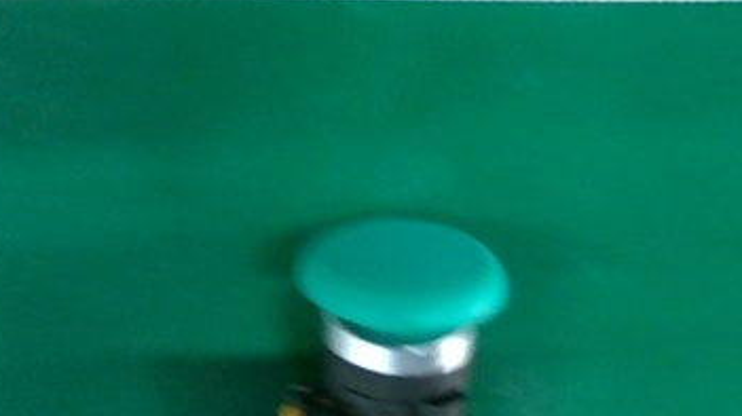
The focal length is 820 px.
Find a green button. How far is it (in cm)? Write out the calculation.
Location: (406, 281)
Opposite edges: (297, 280), (506, 280)
Span in the image = 506 - 297 = 209 px
Real span: about 4.2 cm
Depth = focal length * real span / span in the image = 820 * 4.2 / 209 = 16.5 cm
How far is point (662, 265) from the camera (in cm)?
17.4
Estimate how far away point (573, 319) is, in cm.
17.7
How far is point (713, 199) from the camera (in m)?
0.171
